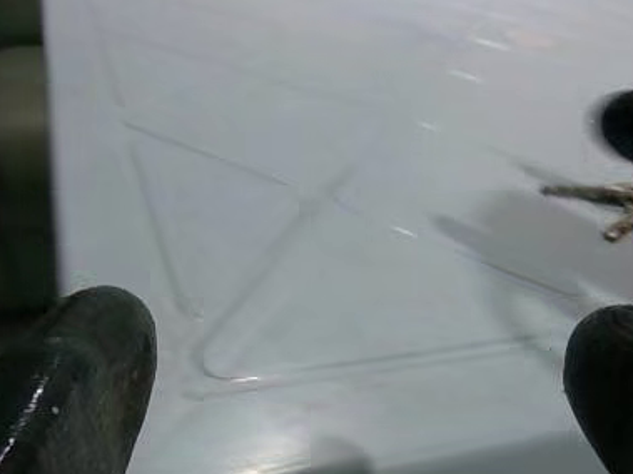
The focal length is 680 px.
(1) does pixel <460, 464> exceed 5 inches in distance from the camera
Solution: Yes.
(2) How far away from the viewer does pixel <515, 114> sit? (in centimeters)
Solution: 42.0 centimeters.
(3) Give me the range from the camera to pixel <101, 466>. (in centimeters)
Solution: 7.9 centimeters.
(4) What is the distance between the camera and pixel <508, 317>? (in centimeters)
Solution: 23.2 centimeters.
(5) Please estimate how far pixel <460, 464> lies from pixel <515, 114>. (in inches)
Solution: 11.4 inches.
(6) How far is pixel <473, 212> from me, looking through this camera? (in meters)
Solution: 0.296 meters.
